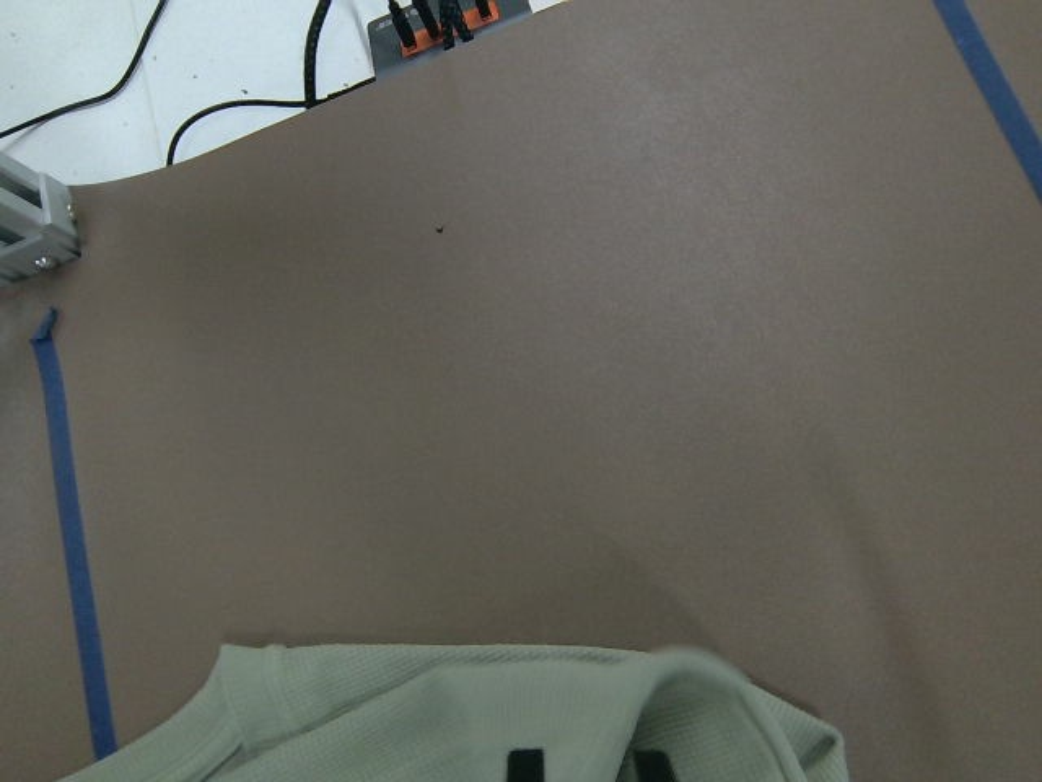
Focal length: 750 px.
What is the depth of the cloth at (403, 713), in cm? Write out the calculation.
Physical size ≈ 22.9 cm
Endpoints: (176, 713), (806, 713)
Apparent size = 806 − 176 = 630 px
Depth = focal length × physical size ÷ apparent size = 750 × 22.9 ÷ 630 = 27.3 cm
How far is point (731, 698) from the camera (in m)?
0.239
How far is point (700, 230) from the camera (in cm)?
29.2
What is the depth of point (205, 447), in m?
0.312
